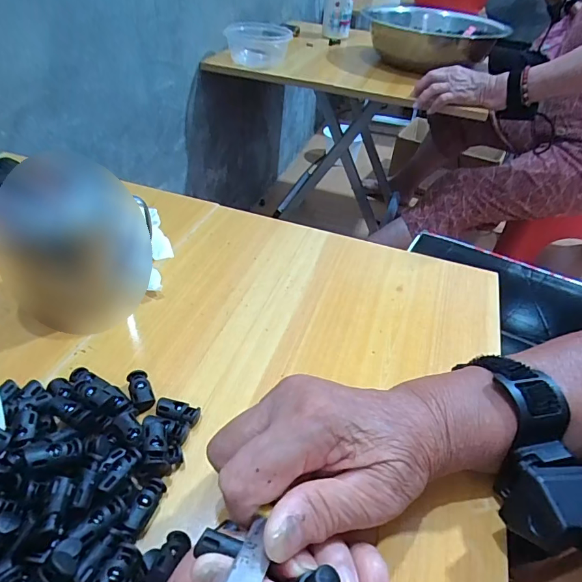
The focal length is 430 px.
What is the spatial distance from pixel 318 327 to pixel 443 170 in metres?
1.230

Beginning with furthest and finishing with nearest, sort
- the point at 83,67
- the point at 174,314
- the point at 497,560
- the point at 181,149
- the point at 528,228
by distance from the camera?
the point at 528,228 → the point at 181,149 → the point at 83,67 → the point at 174,314 → the point at 497,560

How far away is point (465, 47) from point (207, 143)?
0.587m

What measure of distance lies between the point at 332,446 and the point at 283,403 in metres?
0.030

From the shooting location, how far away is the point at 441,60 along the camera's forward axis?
942 millimetres

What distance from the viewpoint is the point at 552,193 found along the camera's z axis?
0.902 metres

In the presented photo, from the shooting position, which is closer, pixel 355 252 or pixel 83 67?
pixel 355 252

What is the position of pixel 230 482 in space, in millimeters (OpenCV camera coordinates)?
(-25, 80, 180)

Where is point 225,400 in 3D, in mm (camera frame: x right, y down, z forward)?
(-44, 74, 289)

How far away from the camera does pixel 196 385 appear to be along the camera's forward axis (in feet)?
0.977

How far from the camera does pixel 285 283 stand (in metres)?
0.383

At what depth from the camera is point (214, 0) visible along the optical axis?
0.857 meters

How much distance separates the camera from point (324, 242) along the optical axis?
1.415 ft

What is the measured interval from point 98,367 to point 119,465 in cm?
9.1

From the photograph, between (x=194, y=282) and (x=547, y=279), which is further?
(x=547, y=279)

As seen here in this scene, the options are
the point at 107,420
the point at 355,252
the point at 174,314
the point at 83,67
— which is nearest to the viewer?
the point at 107,420

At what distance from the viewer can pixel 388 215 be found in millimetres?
1384

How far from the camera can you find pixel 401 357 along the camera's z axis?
1.076 feet

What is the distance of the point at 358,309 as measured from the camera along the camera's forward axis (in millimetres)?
365

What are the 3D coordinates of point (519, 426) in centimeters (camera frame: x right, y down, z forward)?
(12.3, 7.3, 23.2)

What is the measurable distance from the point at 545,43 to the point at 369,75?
3.269 ft

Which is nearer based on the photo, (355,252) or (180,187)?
(355,252)

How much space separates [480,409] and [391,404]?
0.052 metres
